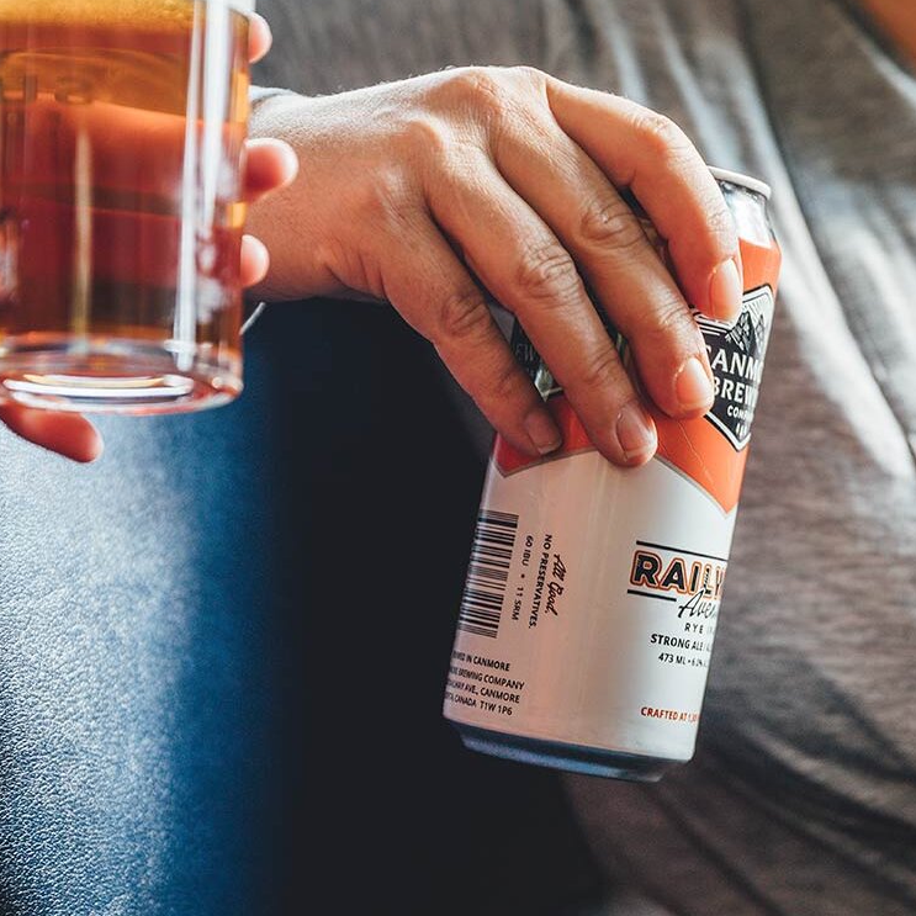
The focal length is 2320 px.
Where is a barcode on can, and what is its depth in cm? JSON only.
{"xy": [488, 572], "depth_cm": 60.8}
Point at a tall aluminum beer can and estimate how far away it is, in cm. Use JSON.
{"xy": [612, 564], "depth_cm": 58.7}
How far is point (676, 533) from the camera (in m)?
0.591
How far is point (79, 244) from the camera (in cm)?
47.8
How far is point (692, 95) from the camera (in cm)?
79.3
